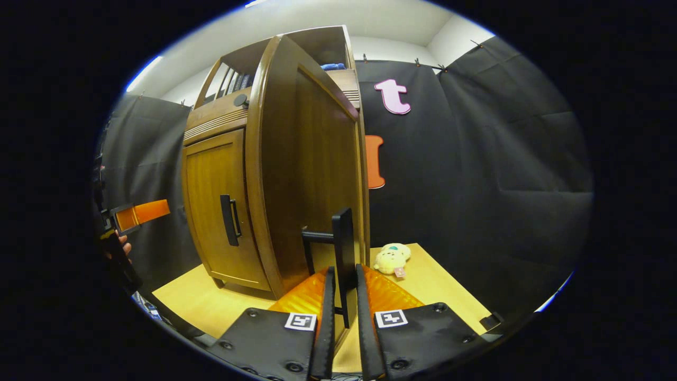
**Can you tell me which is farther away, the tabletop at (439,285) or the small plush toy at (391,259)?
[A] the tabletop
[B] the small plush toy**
[B] the small plush toy

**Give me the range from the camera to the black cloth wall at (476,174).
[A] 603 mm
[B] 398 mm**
[A] 603 mm

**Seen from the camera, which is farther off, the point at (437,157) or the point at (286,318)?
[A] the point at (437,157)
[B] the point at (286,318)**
[A] the point at (437,157)

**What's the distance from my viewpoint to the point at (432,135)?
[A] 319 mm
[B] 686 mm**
[B] 686 mm

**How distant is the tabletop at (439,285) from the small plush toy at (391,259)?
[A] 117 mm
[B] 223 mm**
[B] 223 mm

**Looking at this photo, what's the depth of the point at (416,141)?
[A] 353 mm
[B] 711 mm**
[B] 711 mm

